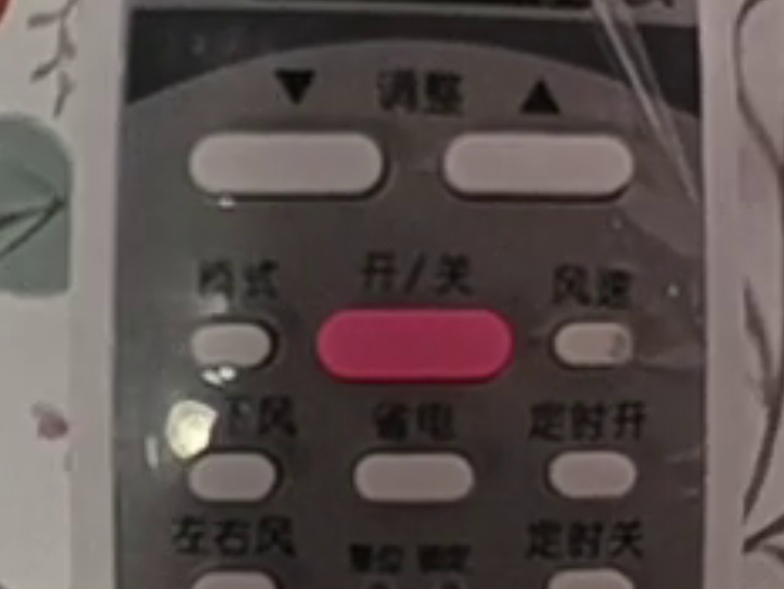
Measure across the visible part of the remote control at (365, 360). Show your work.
Physical size ≈ 5.1 cm
Opposite edges: (75, 360), (738, 360)
Size in pixels = 738 - 75 = 663 px
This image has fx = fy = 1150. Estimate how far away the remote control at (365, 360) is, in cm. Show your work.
Depth = focal length * physical size / size in pixels = 1150 * 5.1 / 663 = 8.8 cm
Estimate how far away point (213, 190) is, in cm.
8.5
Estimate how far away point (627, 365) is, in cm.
8.6
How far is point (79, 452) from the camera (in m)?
0.085
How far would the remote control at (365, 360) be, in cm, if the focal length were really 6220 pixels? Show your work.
Depth = focal length * physical size / size in pixels = 6220 * 5.1 / 663 = 47.8 cm
